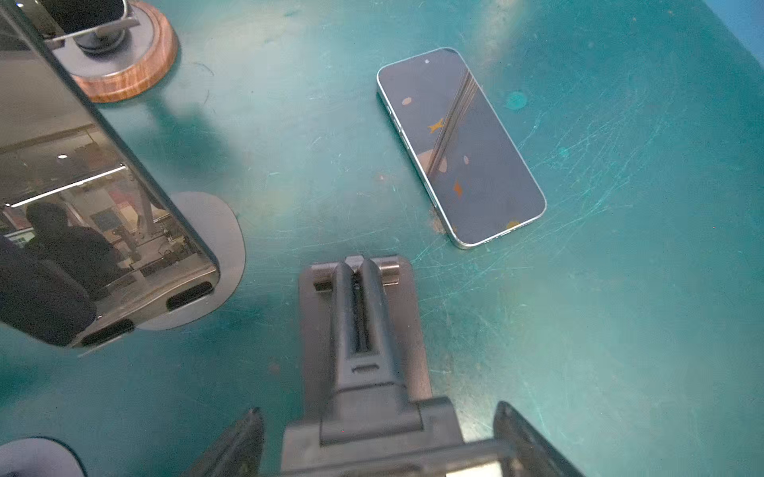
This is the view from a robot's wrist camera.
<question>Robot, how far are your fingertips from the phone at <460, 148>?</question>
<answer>Estimated at 17.6 cm.</answer>
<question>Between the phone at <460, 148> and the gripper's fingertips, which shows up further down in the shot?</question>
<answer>The gripper's fingertips are further down in the shot.</answer>
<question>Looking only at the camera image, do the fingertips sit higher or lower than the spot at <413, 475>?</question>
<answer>In the camera image, the fingertips appear higher than the spot at <413, 475>.</answer>
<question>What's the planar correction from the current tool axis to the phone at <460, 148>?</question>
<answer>Go 6.5 cm right and 7.0 cm up.</answer>
